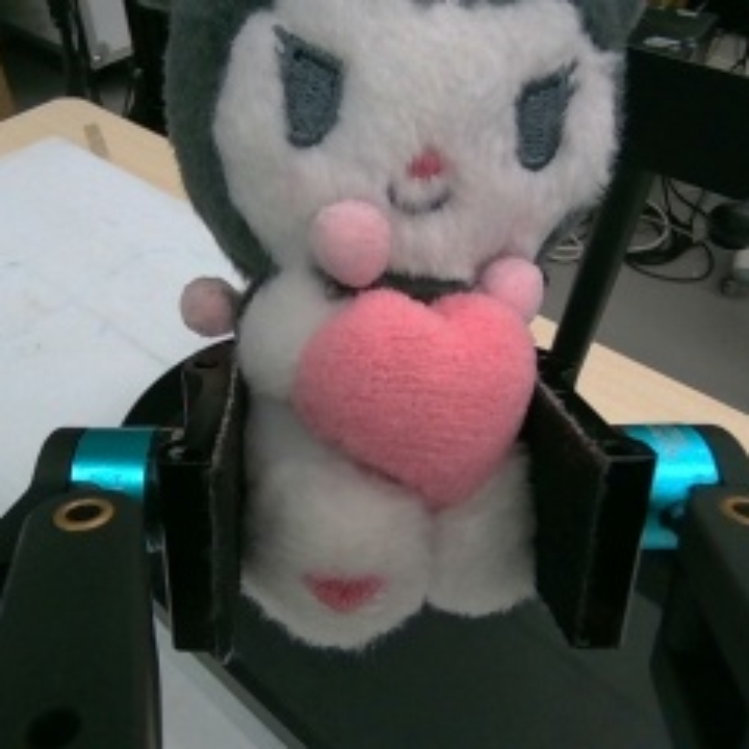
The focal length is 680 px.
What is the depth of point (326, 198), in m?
0.079
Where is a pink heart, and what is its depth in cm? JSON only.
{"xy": [419, 385], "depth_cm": 7.7}
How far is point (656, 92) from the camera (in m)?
0.151
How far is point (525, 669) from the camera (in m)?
0.244
